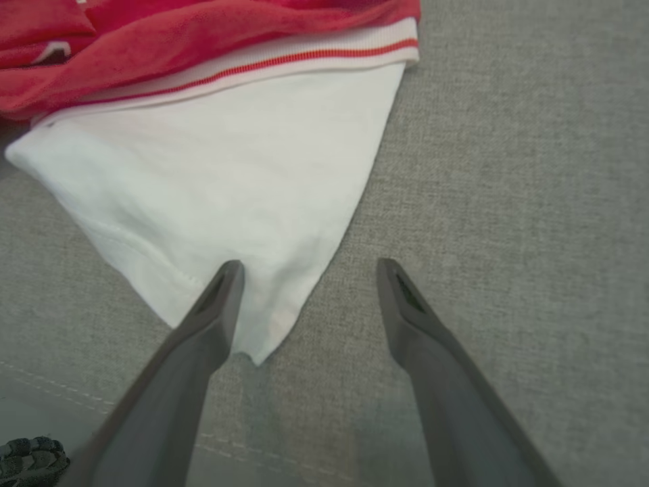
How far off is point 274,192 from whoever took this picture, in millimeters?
108 millimeters
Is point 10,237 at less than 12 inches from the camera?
Yep
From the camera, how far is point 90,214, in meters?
0.107 meters
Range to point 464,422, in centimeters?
6.5 centimeters
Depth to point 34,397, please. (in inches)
4.6 inches
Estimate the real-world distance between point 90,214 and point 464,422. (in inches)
4.8 inches
